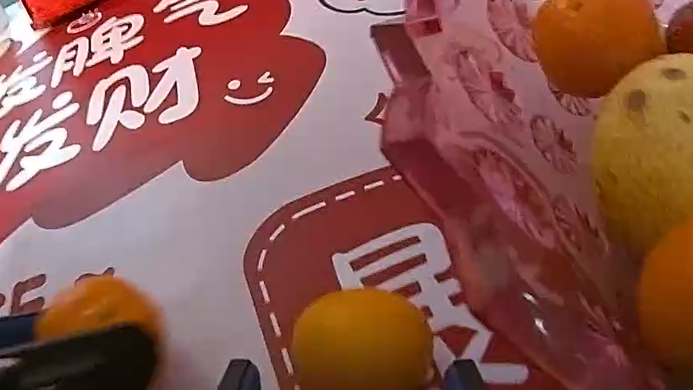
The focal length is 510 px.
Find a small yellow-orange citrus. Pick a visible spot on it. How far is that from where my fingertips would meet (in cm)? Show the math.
Where the fingertips would meet: pixel (355, 379), depth ≈ 12.9 cm
Small yellow-orange citrus: pixel (361, 344), depth ≈ 11.9 cm
Forward = object depth - fingertip depth = 11.9 - 12.9 = -1.0 cm
Right of the fingertips ≈ 0.2 cm
Down from the fingertips ≈ -1.2 cm
Total distance = √(forward² + right² + down²) = √((-1.0)² + 0.2² + (-1.2)²) = 1.6 cm
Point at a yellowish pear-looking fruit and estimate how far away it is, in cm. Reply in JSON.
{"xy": [692, 150], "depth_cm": 9.4}
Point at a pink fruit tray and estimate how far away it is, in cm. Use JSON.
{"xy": [456, 168], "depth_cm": 9.2}
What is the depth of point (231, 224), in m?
0.182
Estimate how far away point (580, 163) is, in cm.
15.1
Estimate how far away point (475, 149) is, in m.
0.109
